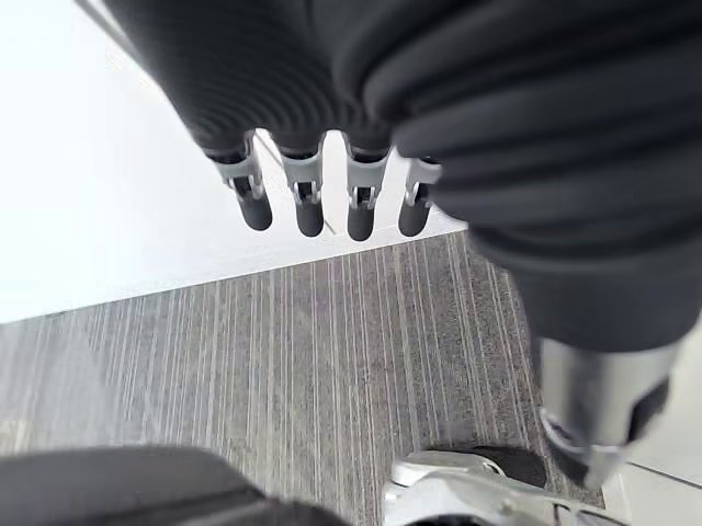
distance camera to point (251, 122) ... 0.086 m.
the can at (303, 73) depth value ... Can not found.
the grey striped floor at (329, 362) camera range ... 0.683 m.
